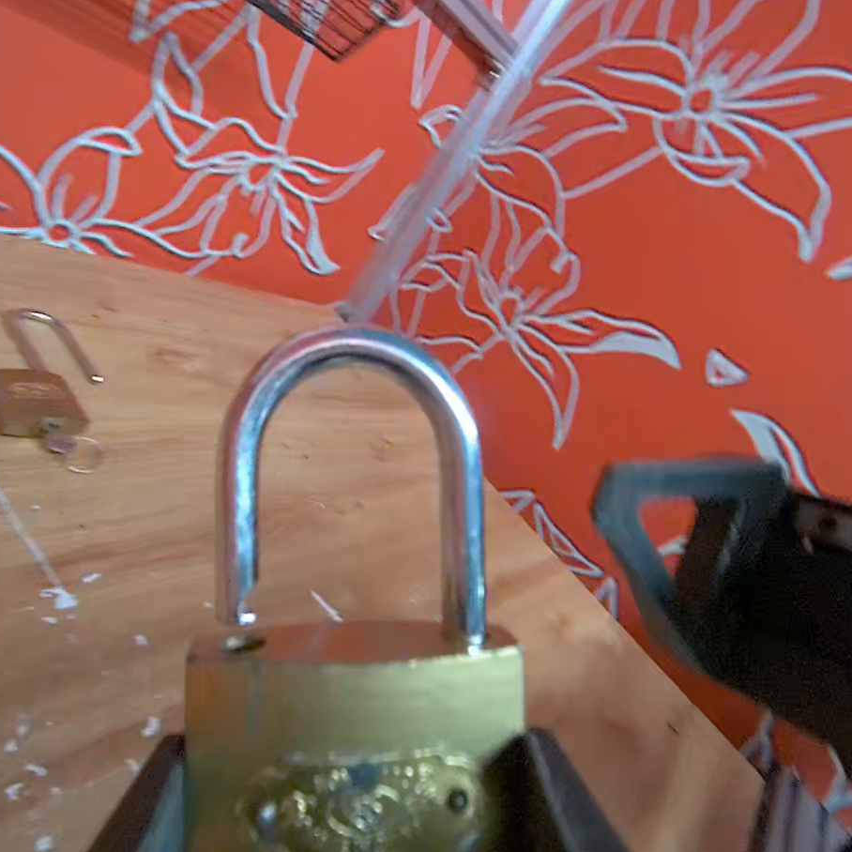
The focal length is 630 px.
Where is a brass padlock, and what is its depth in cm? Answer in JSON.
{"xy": [349, 800], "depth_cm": 8.1}
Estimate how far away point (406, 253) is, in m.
0.945
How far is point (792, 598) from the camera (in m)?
0.196
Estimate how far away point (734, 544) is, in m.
0.198
